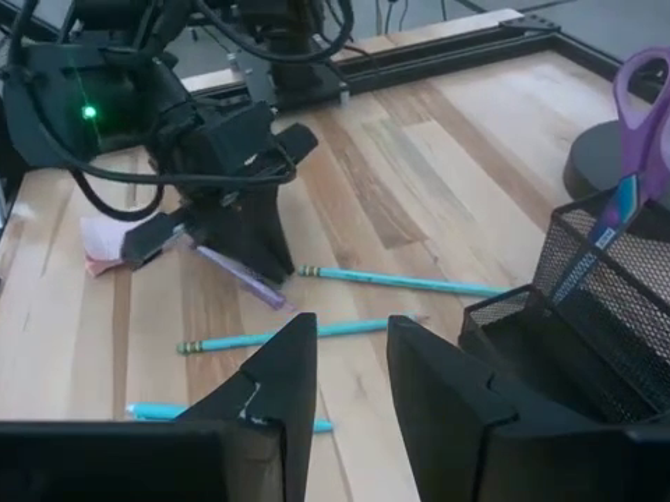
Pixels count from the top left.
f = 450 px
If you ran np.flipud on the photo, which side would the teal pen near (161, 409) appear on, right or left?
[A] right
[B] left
[B] left
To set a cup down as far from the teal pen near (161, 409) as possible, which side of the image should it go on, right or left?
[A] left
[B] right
[B] right
